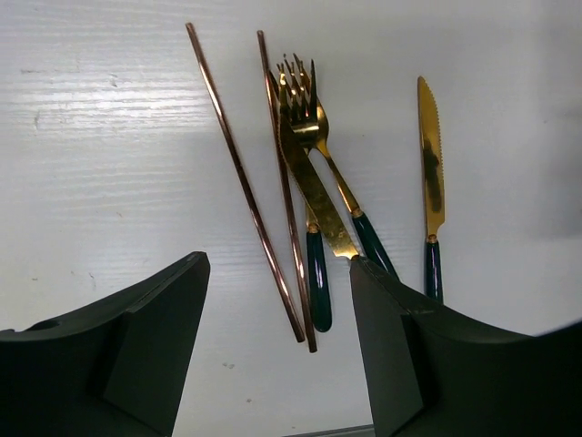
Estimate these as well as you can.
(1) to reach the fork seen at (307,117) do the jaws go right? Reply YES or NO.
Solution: YES
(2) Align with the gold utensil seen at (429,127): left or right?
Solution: right
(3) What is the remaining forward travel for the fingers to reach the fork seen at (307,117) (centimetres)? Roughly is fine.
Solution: 11 cm
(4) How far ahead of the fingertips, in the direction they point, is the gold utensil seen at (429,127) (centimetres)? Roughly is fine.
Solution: 12 cm
